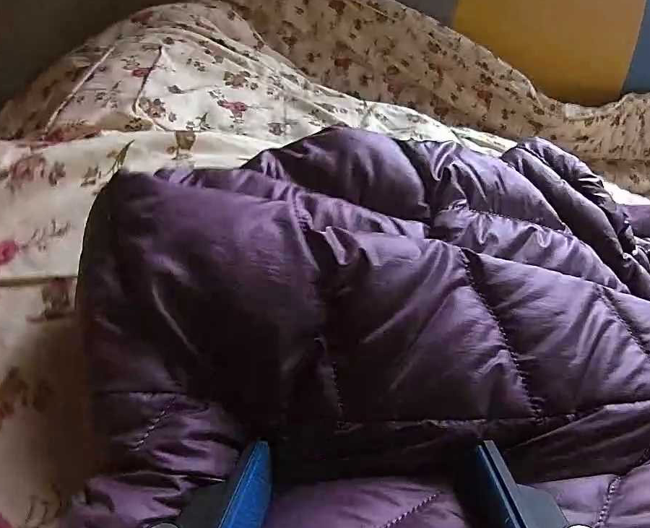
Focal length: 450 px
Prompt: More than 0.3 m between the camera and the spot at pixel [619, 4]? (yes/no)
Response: yes

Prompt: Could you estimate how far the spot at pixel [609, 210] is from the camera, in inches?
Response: The camera is 8.2 in from the spot at pixel [609, 210].

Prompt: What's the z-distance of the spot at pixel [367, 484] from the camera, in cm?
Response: I'd say 10.0 cm.

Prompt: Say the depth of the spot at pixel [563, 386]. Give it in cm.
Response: Estimated at 10.1 cm.

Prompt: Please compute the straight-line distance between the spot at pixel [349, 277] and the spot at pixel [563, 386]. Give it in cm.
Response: roughly 6.3 cm

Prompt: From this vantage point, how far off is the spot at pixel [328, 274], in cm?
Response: Roughly 11.2 cm.

